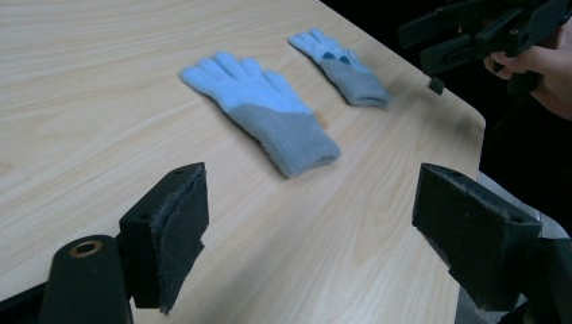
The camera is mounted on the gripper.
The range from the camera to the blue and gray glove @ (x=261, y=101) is 0.226 m.
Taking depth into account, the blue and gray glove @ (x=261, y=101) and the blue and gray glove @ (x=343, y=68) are 0.129 m apart.
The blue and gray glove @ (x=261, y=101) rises 0.017 m from the table.
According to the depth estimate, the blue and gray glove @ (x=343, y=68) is 0.312 m from the camera.
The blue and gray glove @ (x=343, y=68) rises 0.015 m from the table.
